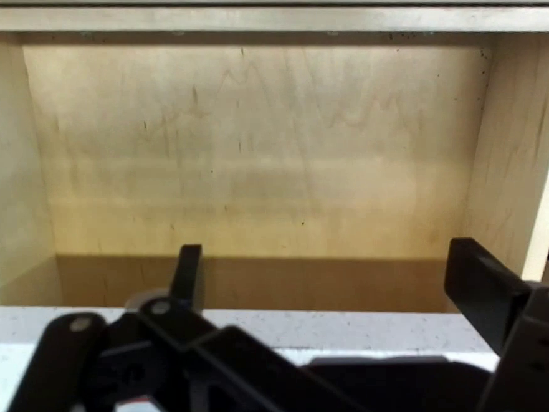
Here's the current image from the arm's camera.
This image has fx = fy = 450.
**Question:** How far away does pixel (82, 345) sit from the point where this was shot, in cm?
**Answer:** 9.6 centimetres

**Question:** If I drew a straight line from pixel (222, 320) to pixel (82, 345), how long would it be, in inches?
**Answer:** 6.6 inches

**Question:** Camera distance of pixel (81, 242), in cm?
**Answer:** 37.9 centimetres

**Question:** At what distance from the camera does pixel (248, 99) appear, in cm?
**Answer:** 34.3 centimetres

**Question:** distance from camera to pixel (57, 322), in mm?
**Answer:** 105 millimetres

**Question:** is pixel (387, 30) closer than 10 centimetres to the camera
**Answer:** nope

